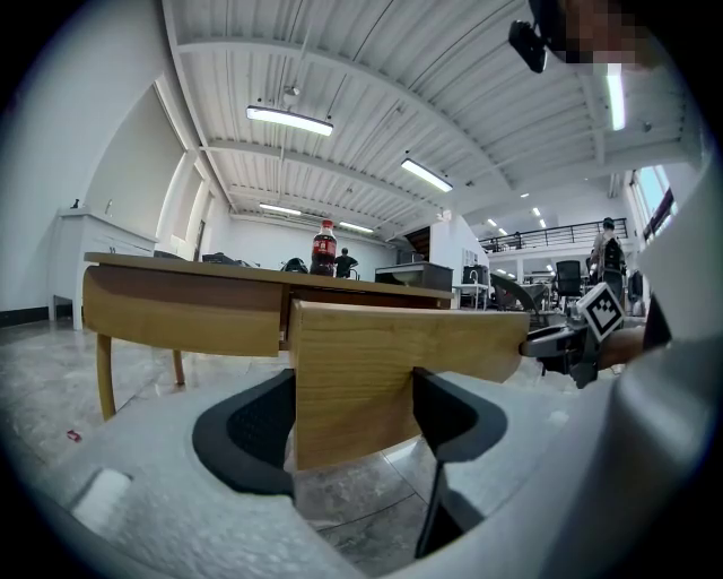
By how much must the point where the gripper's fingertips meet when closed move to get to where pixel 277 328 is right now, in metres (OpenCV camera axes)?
(-0.132, 0.010, 0.134)

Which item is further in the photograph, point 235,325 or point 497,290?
point 497,290

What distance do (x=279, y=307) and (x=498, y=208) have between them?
18.094 ft

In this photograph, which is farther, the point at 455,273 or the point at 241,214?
the point at 241,214

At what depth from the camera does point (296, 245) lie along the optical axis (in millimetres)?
5474

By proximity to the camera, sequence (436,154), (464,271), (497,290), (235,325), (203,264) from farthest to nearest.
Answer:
(464,271)
(436,154)
(497,290)
(235,325)
(203,264)

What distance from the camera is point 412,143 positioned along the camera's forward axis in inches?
88.43

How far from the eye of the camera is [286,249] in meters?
5.345

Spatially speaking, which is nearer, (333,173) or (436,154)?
(436,154)

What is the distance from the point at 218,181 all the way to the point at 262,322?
17.042ft

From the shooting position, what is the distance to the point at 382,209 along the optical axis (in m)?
4.861

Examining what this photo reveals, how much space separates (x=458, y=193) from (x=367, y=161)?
7.392 ft

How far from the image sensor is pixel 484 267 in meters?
3.598

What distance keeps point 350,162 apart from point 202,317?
3702 mm

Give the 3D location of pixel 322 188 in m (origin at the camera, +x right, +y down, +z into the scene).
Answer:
(-0.909, -2.521, 3.936)

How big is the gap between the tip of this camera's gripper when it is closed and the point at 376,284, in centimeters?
18.9

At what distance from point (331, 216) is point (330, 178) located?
73.38 inches

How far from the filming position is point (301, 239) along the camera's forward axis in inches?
218.00

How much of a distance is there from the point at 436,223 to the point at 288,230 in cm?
474.4

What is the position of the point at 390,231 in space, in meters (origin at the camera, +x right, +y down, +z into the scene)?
(1.169, -2.062, 6.023)

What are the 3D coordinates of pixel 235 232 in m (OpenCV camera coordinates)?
(-3.931, -1.766, 4.648)

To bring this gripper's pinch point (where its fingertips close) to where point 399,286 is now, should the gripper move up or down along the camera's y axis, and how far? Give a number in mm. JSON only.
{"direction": "up", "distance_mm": 55}

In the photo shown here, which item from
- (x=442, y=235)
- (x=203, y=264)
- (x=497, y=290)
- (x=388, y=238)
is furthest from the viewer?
(x=388, y=238)

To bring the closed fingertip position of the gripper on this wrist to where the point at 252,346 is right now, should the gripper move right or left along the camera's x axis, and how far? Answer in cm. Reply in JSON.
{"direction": "left", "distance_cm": 17.1}

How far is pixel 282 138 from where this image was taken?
2.077m

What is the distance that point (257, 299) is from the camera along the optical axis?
0.747ft

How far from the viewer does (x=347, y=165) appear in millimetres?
3028
